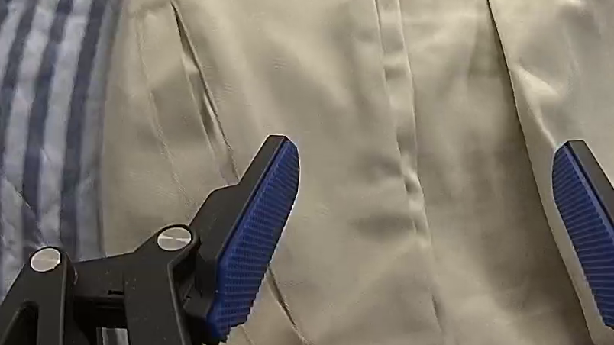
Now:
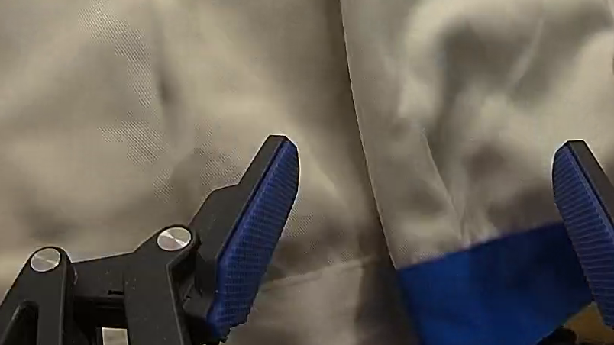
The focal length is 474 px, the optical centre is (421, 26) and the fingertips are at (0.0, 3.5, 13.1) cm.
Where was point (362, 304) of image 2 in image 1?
out of view
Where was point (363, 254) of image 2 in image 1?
out of view
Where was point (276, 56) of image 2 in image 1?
[491, 266]
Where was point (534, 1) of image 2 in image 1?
out of view
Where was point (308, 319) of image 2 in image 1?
out of view
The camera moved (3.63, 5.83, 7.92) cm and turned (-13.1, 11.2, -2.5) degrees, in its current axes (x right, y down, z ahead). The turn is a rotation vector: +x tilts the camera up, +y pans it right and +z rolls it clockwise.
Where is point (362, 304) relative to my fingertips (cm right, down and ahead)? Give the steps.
Same point in image 1: out of view, so can't triangulate
Depth by eye ≈ 13.6 cm
Right of the camera ≈ -2.0 cm
Down from the camera ≈ 9.2 cm
From the fingertips = (right, down, depth) − fingertips = (-2.0, 9.2, 13.6) − (0.0, 3.5, 13.1) = (-2.0, 5.7, 0.5) cm
Would the fingertips close on that exact spot? no
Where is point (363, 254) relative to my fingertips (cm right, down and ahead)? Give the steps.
Same point in image 1: out of view, so can't triangulate
Depth by eye ≈ 14.2 cm
Right of the camera ≈ -1.9 cm
Down from the camera ≈ 7.5 cm
From the fingertips = (right, down, depth) − fingertips = (-1.9, 7.5, 14.2) − (0.0, 3.5, 13.1) = (-1.9, 4.0, 1.1) cm
Would the fingertips close on that exact spot? no
